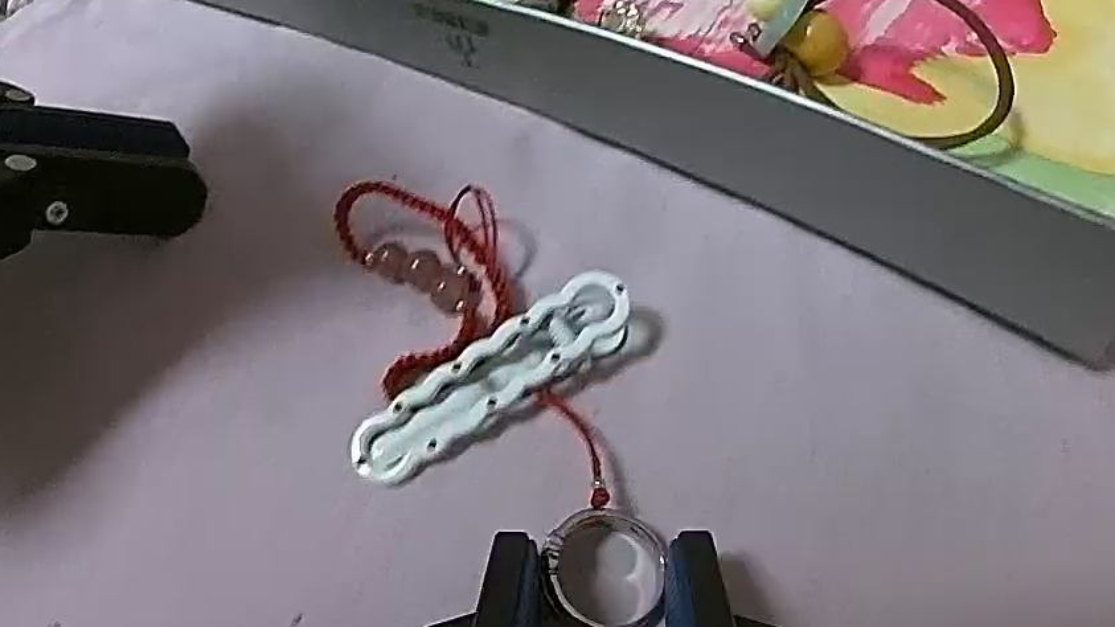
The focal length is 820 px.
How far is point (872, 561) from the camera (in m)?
0.127
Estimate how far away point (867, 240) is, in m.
0.160
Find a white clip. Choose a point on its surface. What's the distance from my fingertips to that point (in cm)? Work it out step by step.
Where the fingertips would meet: at (597, 577), depth ≈ 12.9 cm
White clip: at (573, 328), depth ≈ 15.1 cm
Ahead = object depth - fingertip depth = 15.1 - 12.9 = 2.2 cm
Right of the fingertips ≈ -0.4 cm
Down from the fingertips ≈ -4.1 cm
Total distance = √(ahead² + right² + down²) = √(2.2² + (-0.4)² + (-4.1)²) = 4.7 cm
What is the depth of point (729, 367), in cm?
15.0
